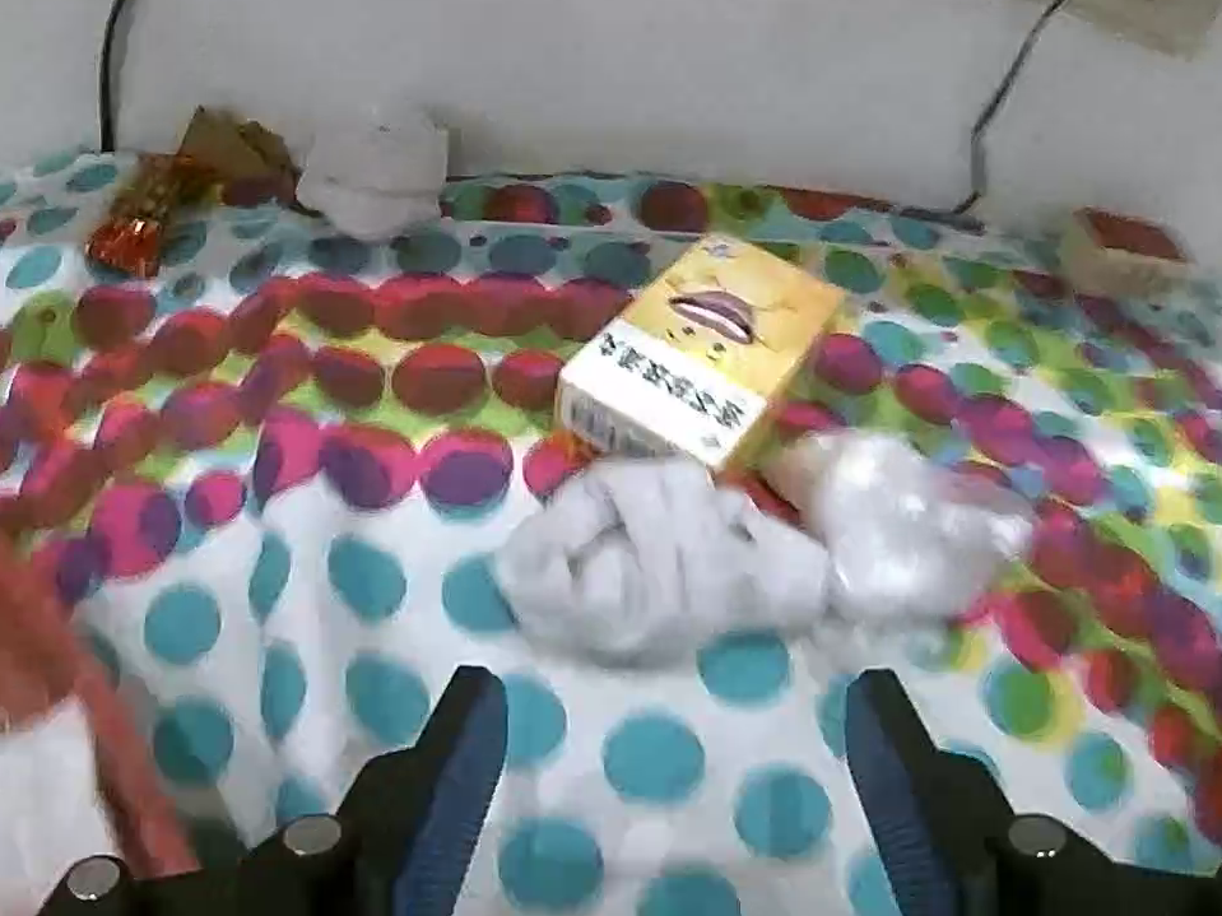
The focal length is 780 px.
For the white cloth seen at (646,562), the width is 1.9 inches.
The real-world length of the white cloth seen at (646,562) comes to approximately 3.2 inches.
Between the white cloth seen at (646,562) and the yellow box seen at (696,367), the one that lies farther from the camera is the yellow box.
